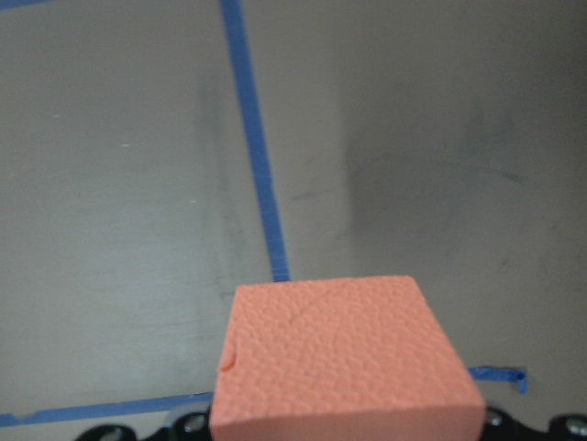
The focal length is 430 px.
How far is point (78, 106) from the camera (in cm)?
21.8
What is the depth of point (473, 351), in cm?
25.3
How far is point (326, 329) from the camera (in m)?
0.118
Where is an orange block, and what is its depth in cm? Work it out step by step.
Position in the image: (339, 358)
Endpoints: (221, 358), (459, 358)
Apparent size = 459 - 221 = 238 px
Real size ≈ 5.9 cm
Distance from the camera = focal length * real size / apparent size = 430 * 5.9 / 238 = 10.7 cm
